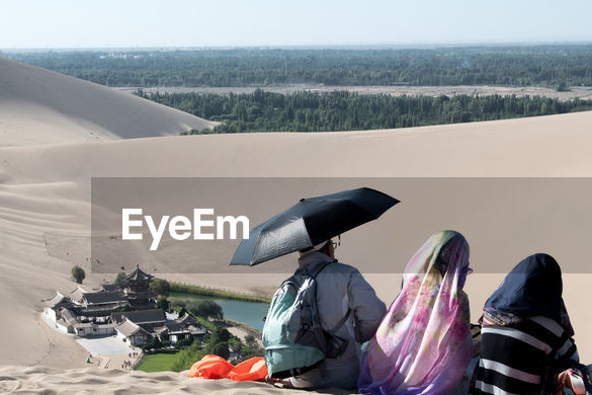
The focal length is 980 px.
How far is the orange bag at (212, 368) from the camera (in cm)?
626.2
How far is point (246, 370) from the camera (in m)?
6.227
